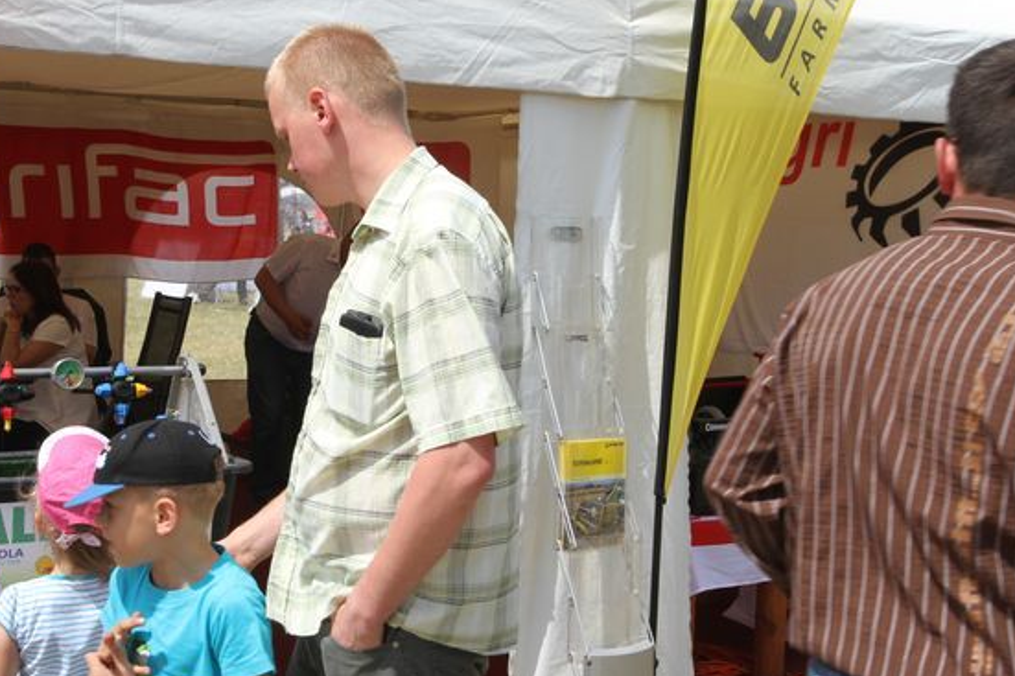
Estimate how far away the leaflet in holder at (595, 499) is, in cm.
435.2
